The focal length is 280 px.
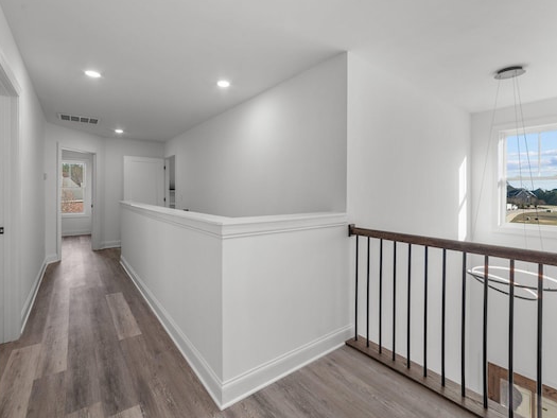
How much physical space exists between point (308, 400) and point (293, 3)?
8.24ft

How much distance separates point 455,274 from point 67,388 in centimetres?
450

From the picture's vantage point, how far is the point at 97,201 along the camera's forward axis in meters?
5.85

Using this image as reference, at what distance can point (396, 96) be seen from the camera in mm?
2940

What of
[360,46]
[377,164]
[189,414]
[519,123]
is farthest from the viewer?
[519,123]

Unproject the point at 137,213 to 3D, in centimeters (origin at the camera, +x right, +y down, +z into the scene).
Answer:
(-186, 6, 358)

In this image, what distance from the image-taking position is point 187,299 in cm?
212

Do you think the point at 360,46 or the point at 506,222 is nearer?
the point at 360,46

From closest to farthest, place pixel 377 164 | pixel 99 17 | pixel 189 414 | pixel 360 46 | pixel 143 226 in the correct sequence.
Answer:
pixel 189 414 < pixel 99 17 < pixel 360 46 < pixel 377 164 < pixel 143 226

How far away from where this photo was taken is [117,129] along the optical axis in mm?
5188

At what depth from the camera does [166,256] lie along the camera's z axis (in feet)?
8.31

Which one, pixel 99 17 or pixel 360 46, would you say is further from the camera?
pixel 360 46

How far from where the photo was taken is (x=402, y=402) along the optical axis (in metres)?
1.74

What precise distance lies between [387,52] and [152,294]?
130 inches

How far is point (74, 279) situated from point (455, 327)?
527 centimetres

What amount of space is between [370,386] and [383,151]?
2016 millimetres

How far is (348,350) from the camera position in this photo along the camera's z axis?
2.30 metres

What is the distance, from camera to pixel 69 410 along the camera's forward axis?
1.55 meters

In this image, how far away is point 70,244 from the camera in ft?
21.3

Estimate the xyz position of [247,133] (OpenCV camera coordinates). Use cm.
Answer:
(-42, -103, 372)

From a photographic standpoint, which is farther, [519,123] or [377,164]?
[519,123]

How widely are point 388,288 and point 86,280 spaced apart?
3915 millimetres

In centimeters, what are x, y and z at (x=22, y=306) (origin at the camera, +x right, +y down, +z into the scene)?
(-236, 89, 249)
